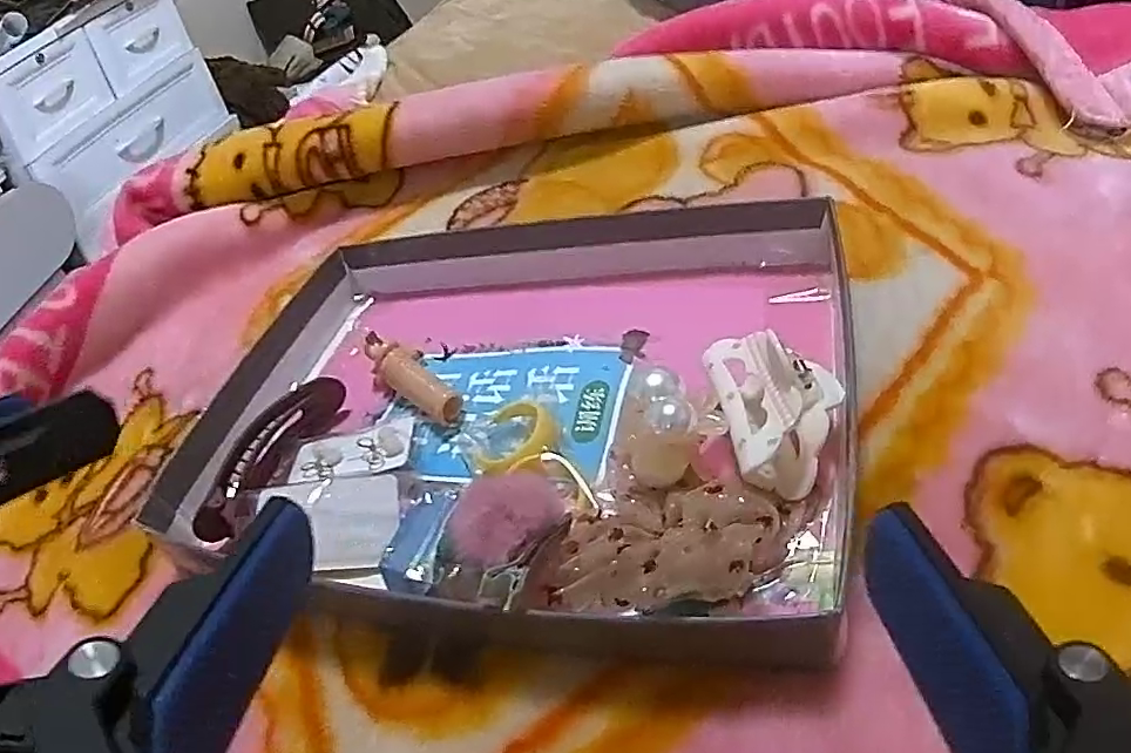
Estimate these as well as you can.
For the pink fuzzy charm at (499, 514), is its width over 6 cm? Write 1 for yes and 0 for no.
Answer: 0
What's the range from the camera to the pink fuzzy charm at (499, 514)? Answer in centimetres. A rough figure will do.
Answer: 23 cm.
